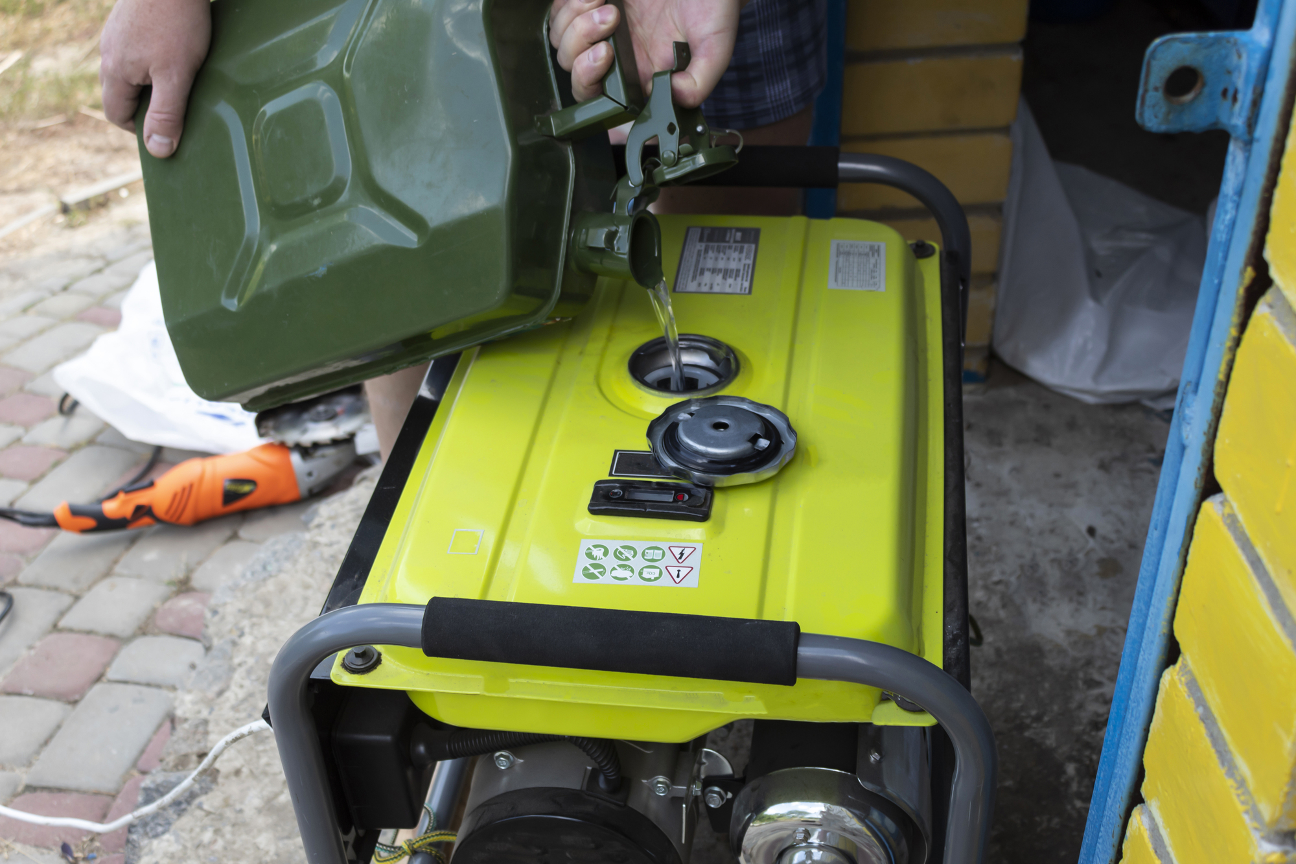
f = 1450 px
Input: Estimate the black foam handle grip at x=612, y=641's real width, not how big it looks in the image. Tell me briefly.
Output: About 0.032 m across.
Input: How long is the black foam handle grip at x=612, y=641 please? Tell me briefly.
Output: Probably 0.202 m.
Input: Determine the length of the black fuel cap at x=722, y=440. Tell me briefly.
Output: Around 0.093 m, longest side.
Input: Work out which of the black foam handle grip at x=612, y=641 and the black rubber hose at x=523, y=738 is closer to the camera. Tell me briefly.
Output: Going with the black foam handle grip.
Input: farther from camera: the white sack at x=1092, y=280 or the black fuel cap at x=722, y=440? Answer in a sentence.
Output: The white sack is more distant.
